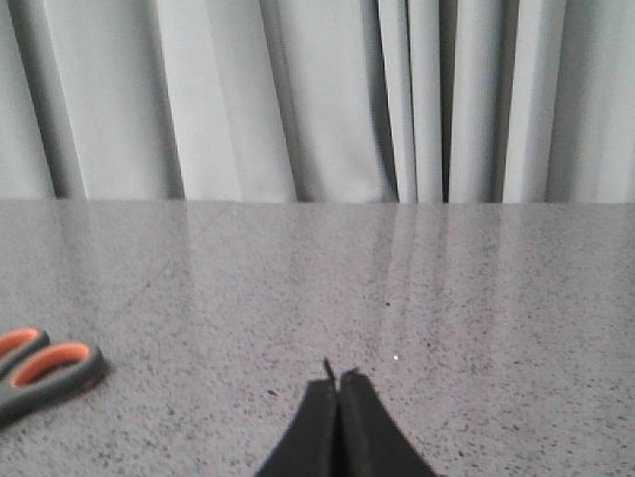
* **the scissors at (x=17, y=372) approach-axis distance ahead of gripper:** 16.8 cm
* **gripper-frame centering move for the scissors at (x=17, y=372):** left: 16.8 cm / down: 8.9 cm
